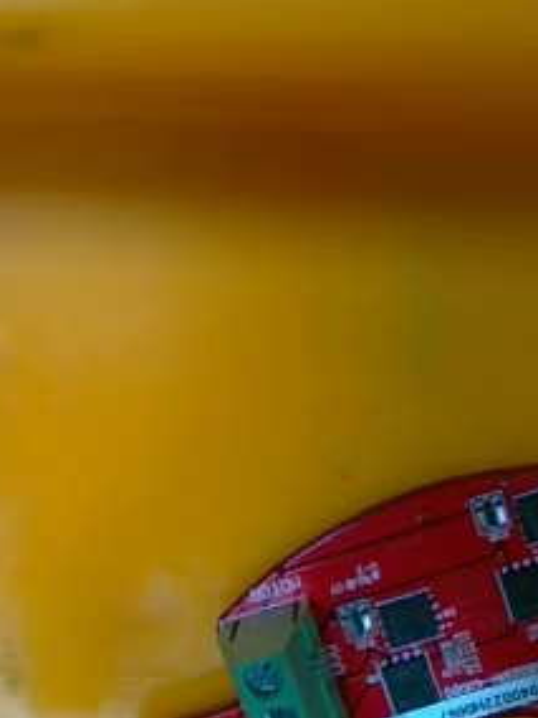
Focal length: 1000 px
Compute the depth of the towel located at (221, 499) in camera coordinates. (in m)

Not visible.

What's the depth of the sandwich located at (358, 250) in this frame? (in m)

Sandwich not found.

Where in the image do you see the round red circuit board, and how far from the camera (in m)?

(478, 565), 0.109 metres

